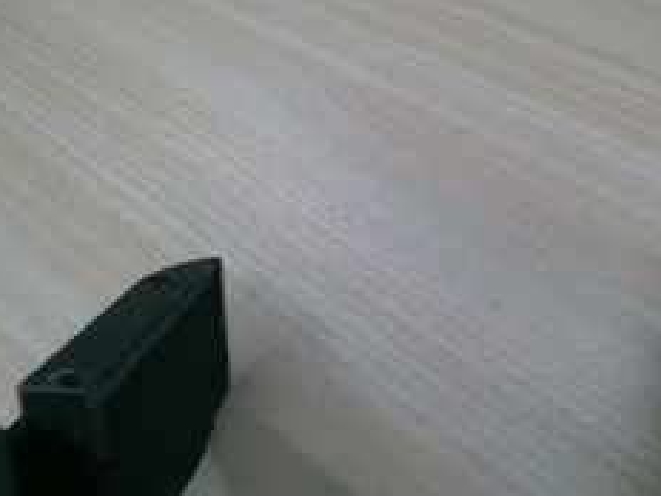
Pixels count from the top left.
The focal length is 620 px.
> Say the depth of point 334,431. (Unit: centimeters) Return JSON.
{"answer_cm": 10.2}
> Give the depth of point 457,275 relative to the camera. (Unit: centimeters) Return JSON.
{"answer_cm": 11.3}
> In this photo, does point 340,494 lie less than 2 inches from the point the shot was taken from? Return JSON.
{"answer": false}
